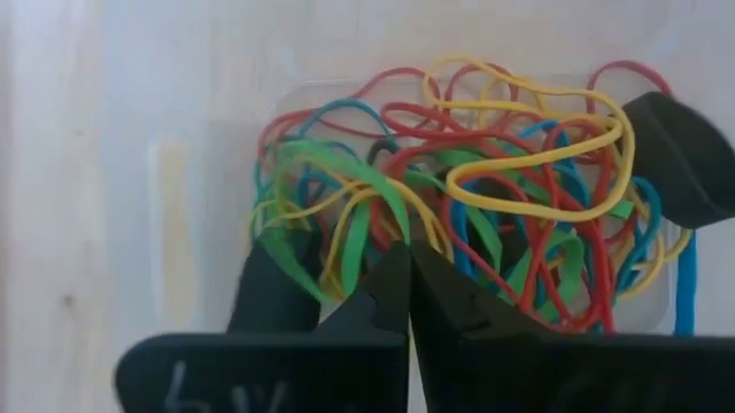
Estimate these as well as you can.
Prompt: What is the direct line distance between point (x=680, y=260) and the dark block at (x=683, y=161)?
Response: 1.9 inches

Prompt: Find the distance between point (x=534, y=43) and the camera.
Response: 6.3 inches

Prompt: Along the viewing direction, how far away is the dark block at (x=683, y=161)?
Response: 5.2 inches

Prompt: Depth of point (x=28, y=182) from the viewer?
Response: 6.9 inches

